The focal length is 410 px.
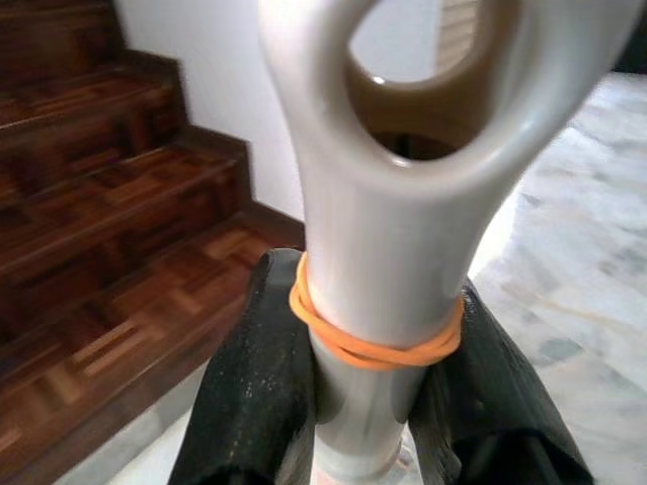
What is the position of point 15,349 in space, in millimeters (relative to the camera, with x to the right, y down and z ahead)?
(-587, 205, 793)

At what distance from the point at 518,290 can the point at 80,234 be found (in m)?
1.058

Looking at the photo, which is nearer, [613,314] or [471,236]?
[471,236]

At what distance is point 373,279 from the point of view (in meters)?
0.073

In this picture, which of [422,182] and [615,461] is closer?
[422,182]

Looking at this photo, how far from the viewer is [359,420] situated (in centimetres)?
7.4

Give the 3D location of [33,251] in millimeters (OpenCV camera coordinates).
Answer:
(-546, 17, 783)

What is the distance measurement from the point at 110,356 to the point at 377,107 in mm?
846

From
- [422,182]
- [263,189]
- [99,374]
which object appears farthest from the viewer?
[263,189]

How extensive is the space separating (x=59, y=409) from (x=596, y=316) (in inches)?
46.55

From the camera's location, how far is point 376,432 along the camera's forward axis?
7.8 cm

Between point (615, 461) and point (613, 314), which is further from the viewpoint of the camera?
point (613, 314)

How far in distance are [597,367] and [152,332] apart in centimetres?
95.1

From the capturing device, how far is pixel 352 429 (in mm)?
77

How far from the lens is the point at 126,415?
2.502 feet

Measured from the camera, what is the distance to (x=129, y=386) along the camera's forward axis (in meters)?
0.748

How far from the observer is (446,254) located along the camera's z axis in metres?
0.071

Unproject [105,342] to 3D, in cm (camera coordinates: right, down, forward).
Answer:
(-41.9, 19.2, 79.9)

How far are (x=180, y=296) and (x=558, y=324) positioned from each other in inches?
35.13

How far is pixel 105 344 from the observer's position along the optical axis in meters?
0.795

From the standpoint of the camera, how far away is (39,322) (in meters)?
0.824

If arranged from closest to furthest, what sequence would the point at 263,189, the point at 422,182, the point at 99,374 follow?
the point at 422,182 → the point at 99,374 → the point at 263,189

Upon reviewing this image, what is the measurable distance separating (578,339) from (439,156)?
109.2 cm
